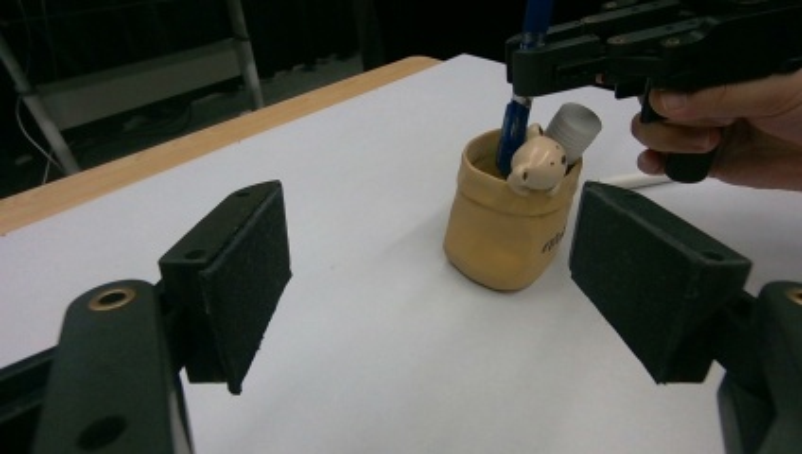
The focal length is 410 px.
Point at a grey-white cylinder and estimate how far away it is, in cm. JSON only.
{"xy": [575, 127], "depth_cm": 22.3}
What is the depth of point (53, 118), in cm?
137.3
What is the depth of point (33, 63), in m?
1.50
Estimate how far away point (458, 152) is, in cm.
41.0
